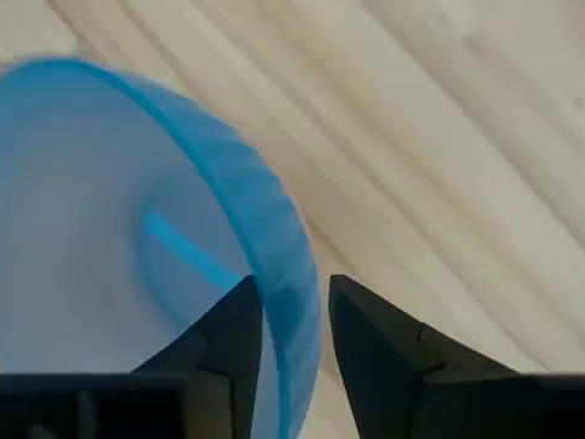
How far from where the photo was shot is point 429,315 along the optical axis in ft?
0.701

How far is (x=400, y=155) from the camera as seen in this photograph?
0.677ft

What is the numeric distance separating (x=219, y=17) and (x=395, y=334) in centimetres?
19.8

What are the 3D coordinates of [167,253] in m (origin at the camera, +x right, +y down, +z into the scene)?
(-0.064, 0.017, 0.199)

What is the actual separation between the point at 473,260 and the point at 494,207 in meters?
0.028

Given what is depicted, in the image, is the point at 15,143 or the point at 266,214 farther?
the point at 15,143

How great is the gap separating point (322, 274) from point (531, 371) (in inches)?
4.72

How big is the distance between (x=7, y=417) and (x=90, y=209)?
164 mm

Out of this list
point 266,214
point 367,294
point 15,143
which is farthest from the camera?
point 15,143

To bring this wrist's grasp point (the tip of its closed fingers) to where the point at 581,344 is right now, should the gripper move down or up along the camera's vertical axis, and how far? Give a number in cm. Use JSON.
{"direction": "down", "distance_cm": 4.5}

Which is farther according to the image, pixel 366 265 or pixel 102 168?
pixel 366 265

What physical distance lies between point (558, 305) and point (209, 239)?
18.1cm

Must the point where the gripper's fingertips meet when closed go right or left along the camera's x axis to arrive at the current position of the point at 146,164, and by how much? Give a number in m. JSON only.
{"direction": "left", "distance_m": 0.069}

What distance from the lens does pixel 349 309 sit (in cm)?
8.9

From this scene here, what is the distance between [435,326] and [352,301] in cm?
14.6

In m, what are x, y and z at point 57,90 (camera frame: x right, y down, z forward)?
(-0.088, -0.049, 0.142)

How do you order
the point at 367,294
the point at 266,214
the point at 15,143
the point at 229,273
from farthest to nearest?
the point at 229,273, the point at 15,143, the point at 266,214, the point at 367,294

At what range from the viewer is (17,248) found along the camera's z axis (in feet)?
0.558

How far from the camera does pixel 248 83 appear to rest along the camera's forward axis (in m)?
0.210

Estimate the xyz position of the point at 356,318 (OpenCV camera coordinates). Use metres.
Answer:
(0.013, 0.021, 0.085)

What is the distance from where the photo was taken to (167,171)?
0.178 metres

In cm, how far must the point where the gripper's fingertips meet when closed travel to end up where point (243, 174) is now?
3.8

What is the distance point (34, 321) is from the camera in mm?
174

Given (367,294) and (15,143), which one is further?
(15,143)

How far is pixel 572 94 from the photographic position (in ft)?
0.652

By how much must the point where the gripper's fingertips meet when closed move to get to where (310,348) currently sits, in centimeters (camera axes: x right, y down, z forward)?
(0.3, 2.0, 1.0)

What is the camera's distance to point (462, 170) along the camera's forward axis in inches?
8.08
